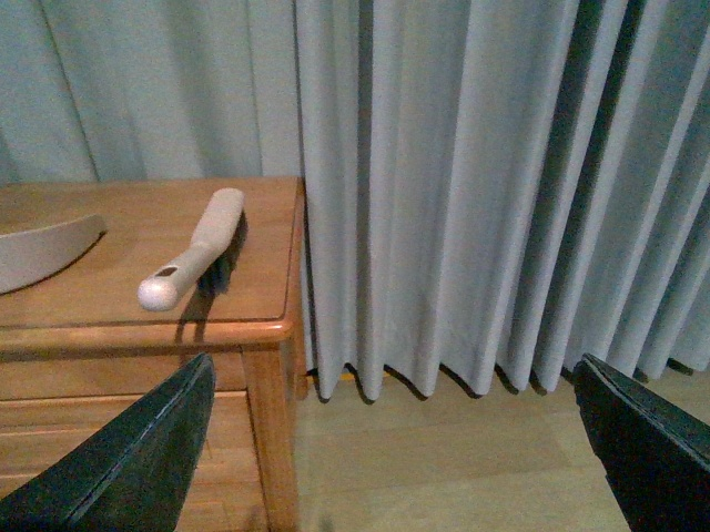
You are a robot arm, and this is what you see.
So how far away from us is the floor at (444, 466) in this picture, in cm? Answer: 85.4 cm
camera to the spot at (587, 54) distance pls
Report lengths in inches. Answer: 24.9 in
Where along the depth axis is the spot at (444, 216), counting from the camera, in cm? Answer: 77.9 cm
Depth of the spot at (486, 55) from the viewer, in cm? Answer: 65.8 cm
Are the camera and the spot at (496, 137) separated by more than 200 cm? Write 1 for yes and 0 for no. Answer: 0
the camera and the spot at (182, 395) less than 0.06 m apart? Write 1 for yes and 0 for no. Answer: 0
